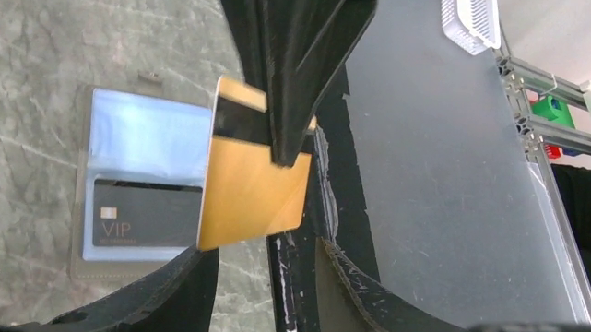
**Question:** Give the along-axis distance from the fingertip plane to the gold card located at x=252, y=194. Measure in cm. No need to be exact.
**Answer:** About 1 centimetre.

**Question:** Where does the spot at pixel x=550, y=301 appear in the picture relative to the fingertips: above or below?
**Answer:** The spot at pixel x=550, y=301 appears below the fingertips in the picture.

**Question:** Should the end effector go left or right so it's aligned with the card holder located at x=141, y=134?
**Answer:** Left for the card holder located at x=141, y=134.

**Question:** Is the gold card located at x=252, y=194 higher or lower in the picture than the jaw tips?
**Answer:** In the picture, the gold card located at x=252, y=194 appears higher than the jaw tips.

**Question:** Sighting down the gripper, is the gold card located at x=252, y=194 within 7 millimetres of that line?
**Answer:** No.

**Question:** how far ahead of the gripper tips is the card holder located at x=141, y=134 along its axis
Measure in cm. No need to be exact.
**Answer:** Approx. 16 centimetres.

